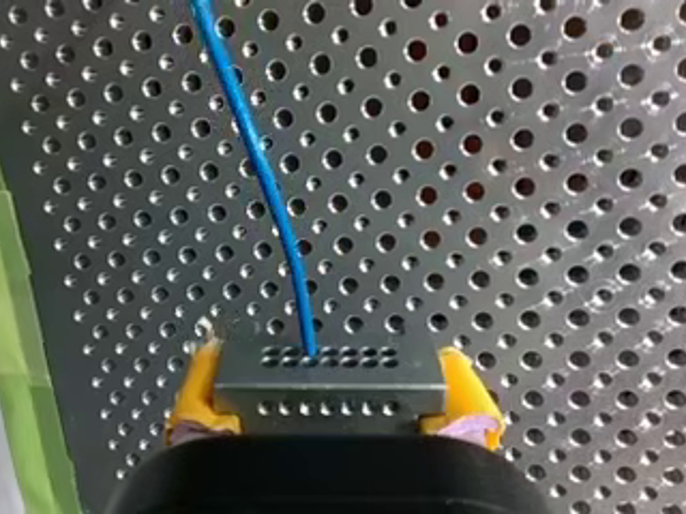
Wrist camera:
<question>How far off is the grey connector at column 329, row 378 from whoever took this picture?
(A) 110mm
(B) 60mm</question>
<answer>(A)</answer>
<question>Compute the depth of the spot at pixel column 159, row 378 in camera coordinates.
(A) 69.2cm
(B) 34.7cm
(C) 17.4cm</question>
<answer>(B)</answer>
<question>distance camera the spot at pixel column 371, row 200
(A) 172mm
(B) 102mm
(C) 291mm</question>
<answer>(C)</answer>
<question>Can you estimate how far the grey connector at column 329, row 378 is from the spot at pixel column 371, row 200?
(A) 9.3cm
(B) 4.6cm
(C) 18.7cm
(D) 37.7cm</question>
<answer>(C)</answer>
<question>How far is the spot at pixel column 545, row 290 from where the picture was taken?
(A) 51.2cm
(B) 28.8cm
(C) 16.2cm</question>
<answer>(B)</answer>
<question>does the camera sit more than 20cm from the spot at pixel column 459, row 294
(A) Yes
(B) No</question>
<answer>(A)</answer>
